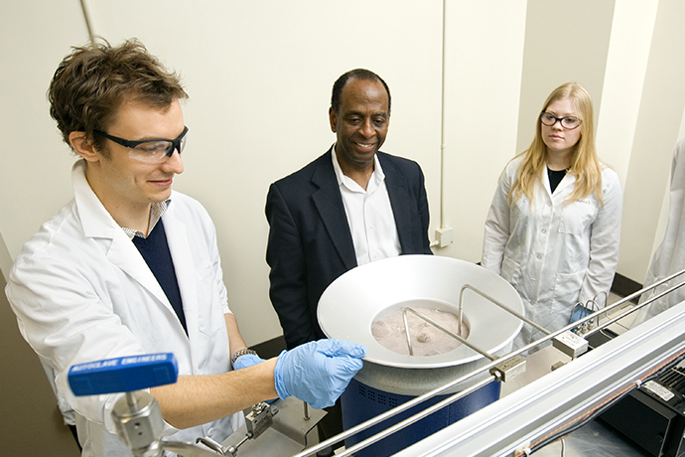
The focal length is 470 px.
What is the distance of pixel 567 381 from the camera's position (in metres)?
0.60

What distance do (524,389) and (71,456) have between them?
7.04 feet

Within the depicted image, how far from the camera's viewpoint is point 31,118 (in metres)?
1.90

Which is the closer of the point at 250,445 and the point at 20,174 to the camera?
the point at 250,445

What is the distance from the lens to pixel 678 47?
254cm

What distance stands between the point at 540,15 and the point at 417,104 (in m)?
0.97

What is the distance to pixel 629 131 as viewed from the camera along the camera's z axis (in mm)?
2881

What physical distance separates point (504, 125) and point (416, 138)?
73 cm

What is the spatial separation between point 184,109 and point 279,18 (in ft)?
1.92

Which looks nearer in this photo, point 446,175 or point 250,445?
point 250,445

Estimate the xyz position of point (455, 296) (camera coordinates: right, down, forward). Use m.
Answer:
(0.24, 0.15, 0.98)

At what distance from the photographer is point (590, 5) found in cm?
258

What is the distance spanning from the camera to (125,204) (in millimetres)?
1150

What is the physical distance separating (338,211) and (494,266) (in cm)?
79

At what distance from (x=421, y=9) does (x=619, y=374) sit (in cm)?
236

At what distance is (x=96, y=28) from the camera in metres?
1.92

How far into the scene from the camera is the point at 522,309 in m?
0.84

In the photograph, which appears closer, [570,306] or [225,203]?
[570,306]

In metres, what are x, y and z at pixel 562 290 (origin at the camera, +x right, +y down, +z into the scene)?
(0.91, 0.26, 1.85)

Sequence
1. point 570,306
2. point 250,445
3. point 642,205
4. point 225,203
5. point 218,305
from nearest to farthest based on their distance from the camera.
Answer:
point 250,445 < point 218,305 < point 570,306 < point 225,203 < point 642,205

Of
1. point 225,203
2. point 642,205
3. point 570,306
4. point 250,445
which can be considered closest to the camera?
point 250,445

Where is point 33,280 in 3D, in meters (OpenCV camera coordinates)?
(-0.57, 0.10, 0.96)

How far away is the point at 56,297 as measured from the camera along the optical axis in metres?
0.94
